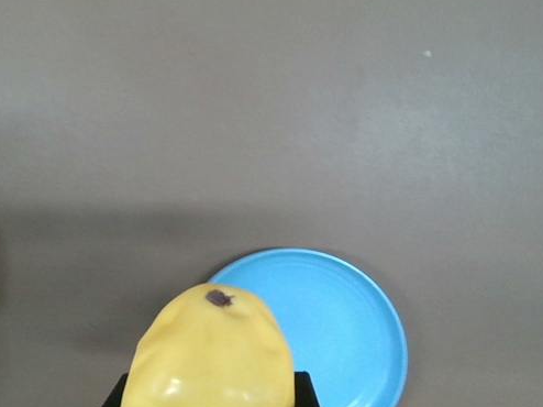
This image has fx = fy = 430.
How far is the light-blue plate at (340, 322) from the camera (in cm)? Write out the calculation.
Real size ~ 17.2 cm
Edges: (265, 250), (397, 403)
Apparent size = sqrt((397 - 265)**2 + (403 - 250)**2) = 202 px
Distance from the camera = focal length * real size / apparent size = 430 * 17.2 / 202 = 36.6 cm
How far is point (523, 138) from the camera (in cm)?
34.6
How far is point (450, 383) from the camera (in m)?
0.382
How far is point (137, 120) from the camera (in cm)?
37.7
